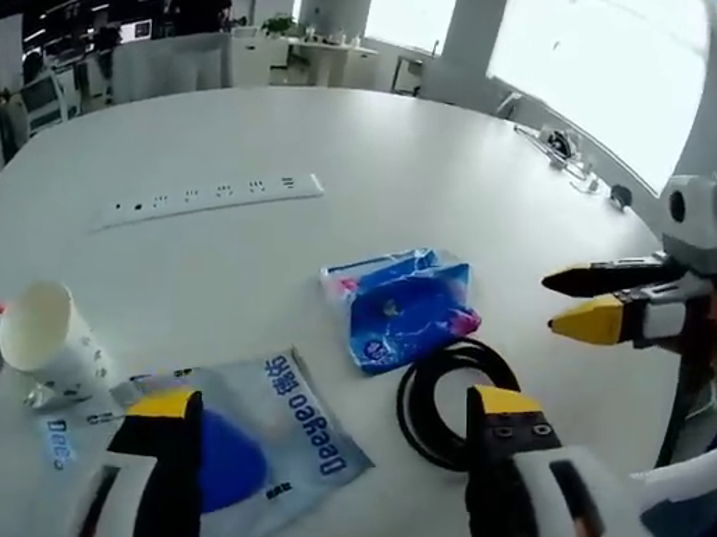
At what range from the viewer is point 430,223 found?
372mm

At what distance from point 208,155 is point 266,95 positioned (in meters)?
0.384

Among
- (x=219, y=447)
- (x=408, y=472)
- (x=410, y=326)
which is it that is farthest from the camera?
(x=410, y=326)

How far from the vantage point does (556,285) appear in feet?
0.692

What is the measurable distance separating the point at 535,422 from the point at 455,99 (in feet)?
5.246

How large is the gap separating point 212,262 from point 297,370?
0.459 feet

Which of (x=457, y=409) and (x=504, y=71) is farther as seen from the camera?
(x=504, y=71)

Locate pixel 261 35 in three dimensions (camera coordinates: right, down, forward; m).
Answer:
(-1.068, -2.719, 2.466)

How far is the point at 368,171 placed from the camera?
43.0 cm

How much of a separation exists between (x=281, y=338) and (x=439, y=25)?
350.3cm

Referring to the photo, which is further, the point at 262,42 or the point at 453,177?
the point at 262,42

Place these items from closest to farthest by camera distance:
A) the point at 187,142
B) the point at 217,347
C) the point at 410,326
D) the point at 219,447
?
the point at 219,447 → the point at 217,347 → the point at 410,326 → the point at 187,142

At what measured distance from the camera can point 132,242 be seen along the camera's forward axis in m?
0.241

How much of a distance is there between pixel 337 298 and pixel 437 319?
0.297 feet

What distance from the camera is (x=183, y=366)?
7.08 inches

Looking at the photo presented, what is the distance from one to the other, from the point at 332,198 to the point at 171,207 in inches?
7.86

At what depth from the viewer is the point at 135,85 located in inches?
24.14

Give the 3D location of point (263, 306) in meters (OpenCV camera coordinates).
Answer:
(-0.078, 0.032, 0.234)

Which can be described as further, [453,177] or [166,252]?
[453,177]

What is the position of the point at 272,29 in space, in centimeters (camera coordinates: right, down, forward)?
(-90.8, -270.1, 238.5)

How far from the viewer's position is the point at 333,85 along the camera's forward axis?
2.903 m

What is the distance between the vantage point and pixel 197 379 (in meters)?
0.165

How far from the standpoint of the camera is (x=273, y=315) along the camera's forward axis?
0.231 metres
